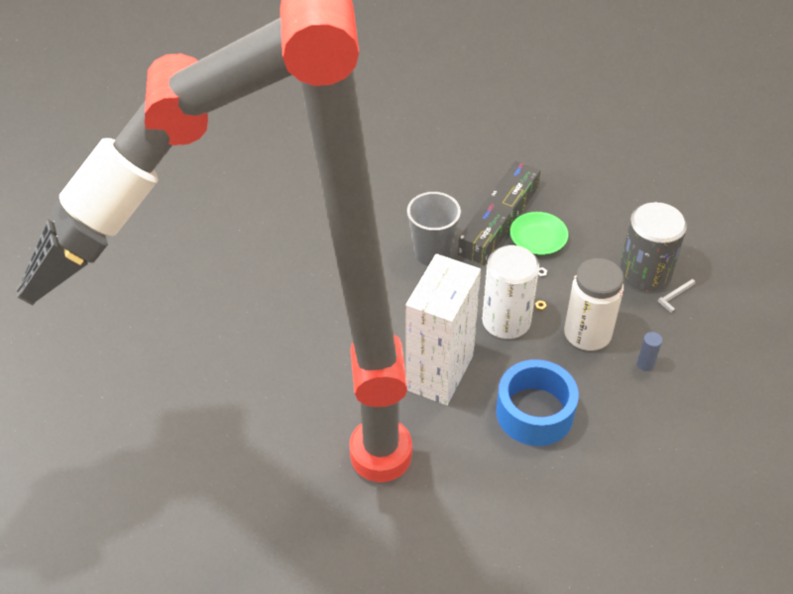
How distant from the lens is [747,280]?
1.49 m

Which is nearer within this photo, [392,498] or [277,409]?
[392,498]

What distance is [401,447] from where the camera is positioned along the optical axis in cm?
127.9

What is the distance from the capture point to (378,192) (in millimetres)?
1609

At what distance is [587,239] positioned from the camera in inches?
60.86

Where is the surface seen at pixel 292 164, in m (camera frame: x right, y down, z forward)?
(-0.161, -0.206, 1.649)

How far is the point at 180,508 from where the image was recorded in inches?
49.87

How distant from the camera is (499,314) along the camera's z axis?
1.39 meters

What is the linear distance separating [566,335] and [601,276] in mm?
118

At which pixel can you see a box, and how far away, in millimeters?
(441, 328), 1244 millimeters

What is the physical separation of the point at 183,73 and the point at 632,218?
70.8 cm

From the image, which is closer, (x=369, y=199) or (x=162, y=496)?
(x=369, y=199)

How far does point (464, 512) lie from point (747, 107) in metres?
0.89

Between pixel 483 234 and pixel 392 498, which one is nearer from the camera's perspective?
pixel 392 498

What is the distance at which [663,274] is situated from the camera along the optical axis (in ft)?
4.76

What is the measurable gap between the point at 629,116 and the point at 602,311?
0.50 meters

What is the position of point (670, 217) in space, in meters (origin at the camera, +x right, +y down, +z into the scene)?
(0.368, -0.107, 1.421)

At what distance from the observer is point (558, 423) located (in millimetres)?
1289
